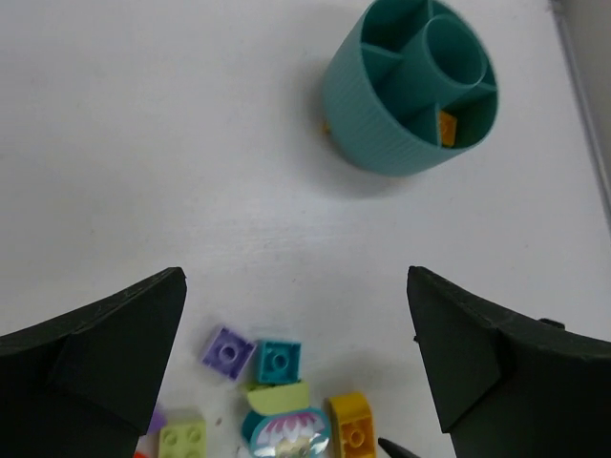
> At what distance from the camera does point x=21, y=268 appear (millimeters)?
258 millimeters or so.
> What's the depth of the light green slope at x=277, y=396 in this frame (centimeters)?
The camera is 28.0 centimeters from the light green slope at x=277, y=396.
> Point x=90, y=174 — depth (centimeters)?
The camera is 28.5 centimeters from point x=90, y=174.
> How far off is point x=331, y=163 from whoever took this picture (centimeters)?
Maybe 37.1 centimeters.
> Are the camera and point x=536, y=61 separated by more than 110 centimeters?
no
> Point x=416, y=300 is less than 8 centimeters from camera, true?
no
